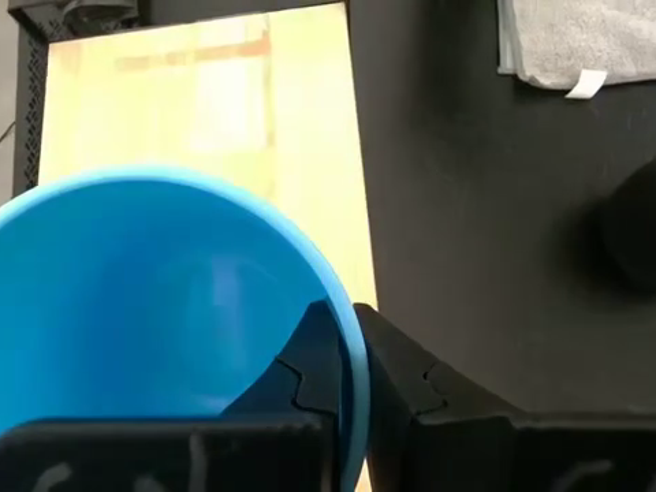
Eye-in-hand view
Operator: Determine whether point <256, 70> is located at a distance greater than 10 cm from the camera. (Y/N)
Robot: Y
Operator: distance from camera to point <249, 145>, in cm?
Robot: That's 25.3 cm.
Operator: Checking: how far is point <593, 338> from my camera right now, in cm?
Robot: Close to 35.9 cm.
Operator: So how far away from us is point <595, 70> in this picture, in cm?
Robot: The depth is 40.2 cm.
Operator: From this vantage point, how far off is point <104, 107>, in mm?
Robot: Depth: 266 mm.
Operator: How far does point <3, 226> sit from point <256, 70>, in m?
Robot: Roughly 0.200 m in a straight line.
